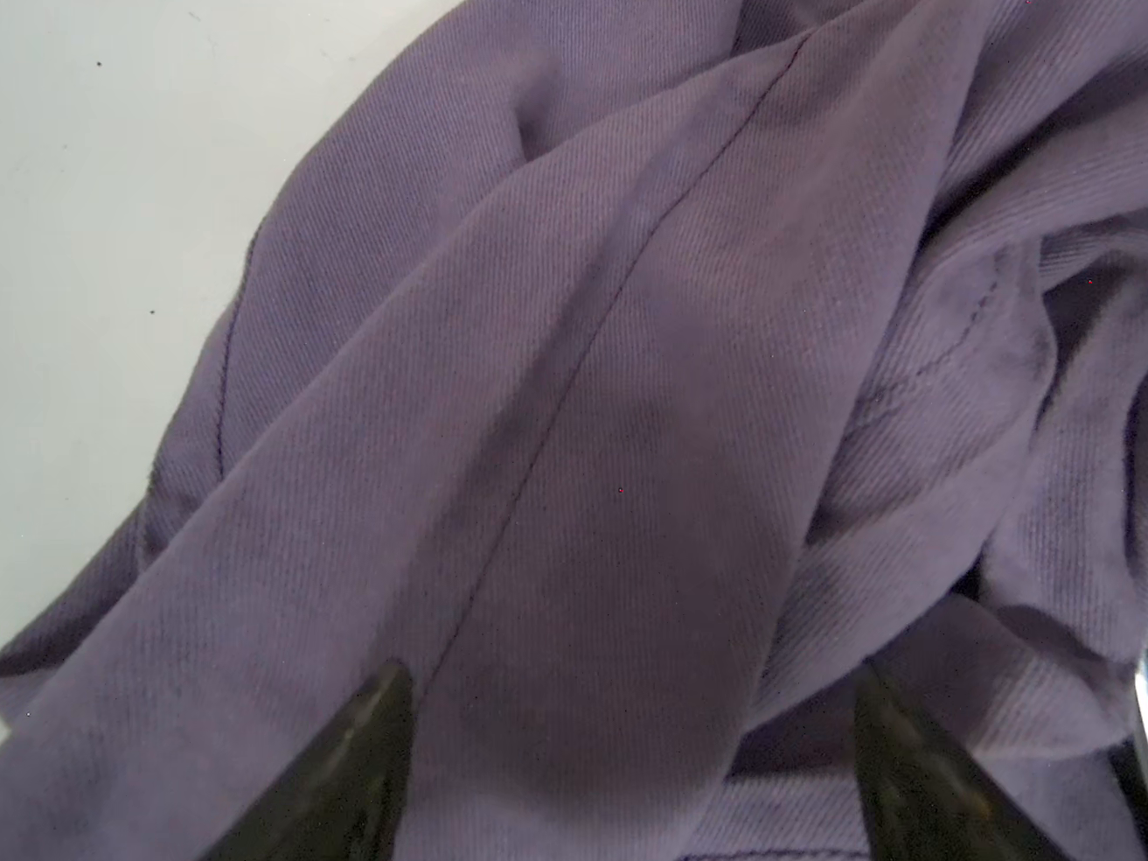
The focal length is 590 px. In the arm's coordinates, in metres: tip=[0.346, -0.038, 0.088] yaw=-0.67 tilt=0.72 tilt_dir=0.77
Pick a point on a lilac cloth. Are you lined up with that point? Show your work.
Lilac cloth: pixel (860, 339)
Going straight down, the gripper lands at: (597, 609)
Error right in the picture ≈ 0.041 m
Error up in the picture ≈ 0.053 m
Picture right, in the arm's axes = (cos(yaw), sin(yaw)) = (cos(-0.67), sin(-0.67)) = (0.784, -0.621)
Picture up, in the arm's axes = (-sin(yaw), cos(yaw)) = (0.621, 0.784)
Move = error right * picture right + error up * picture up = 0.041 * (0.784, -0.621) + 0.053 * (0.621, 0.784) = (0.065, 0.016) m
New position = tip + move = (0.346, -0.038) + (0.065, 0.016) = (0.411, -0.022) m
Distance to move = sqrt(0.065^2 + 0.016^2) = 0.067 m
Lined up (within 0.02 m)? 0.067 >= 0.02, so no
